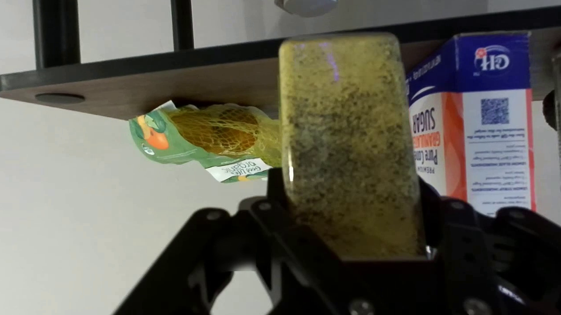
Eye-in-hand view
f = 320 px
(1) Hey, which is nearer the camera, the point at (444, 91) or the point at (23, 203)?
Solution: Closer: the point at (444, 91)
(2) Depth comparison between the point at (302, 220) and the point at (67, 209): which is farther?
Solution: the point at (67, 209)
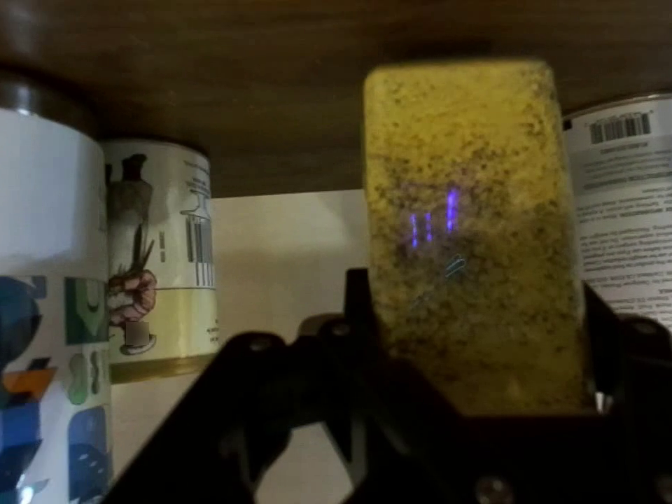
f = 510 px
(3) Hey, which is nearer the camera, the point at (96, 66) or the point at (523, 131)?
Solution: Closer: the point at (523, 131)
(4) Depth comparison between the point at (232, 435) and the point at (289, 72): which is farther?
Solution: the point at (289, 72)
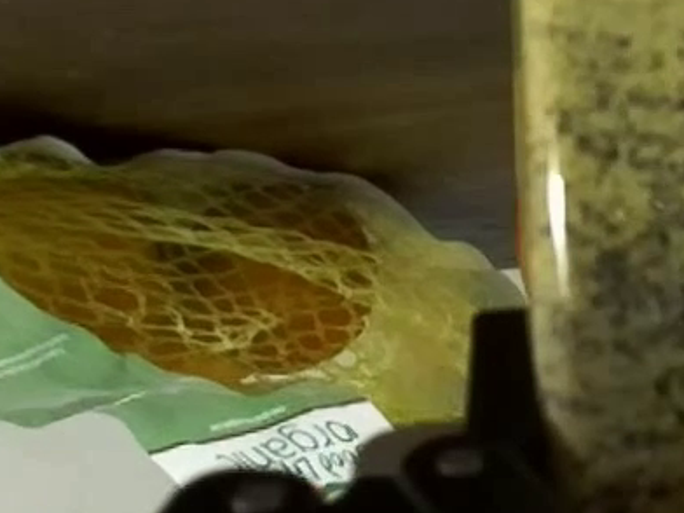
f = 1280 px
(5) Hey, which is nearer the camera, the point at (653, 280) or the point at (177, 248)?
Solution: Closer: the point at (653, 280)
(6) Depth comparison between the point at (217, 238) and the point at (485, 239): which is farther?
Solution: the point at (485, 239)
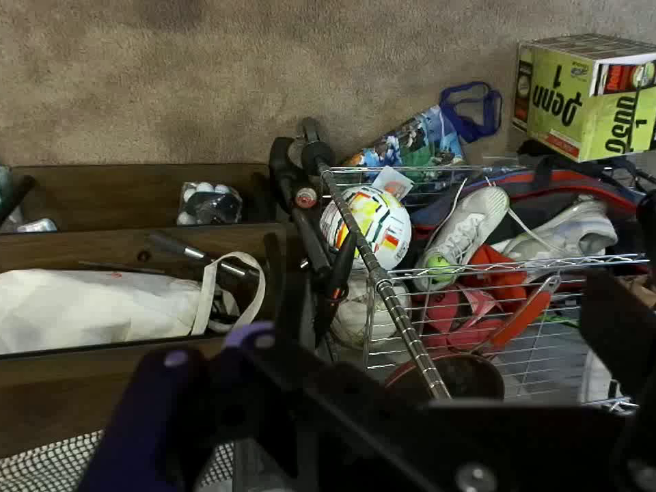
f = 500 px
(7) Hey, which is nearer the camera, the point at (497, 35) or the point at (605, 333)?
Solution: Closer: the point at (605, 333)
(8) Depth comparison between the point at (500, 113) and the point at (650, 52): which is farther?
Solution: the point at (500, 113)
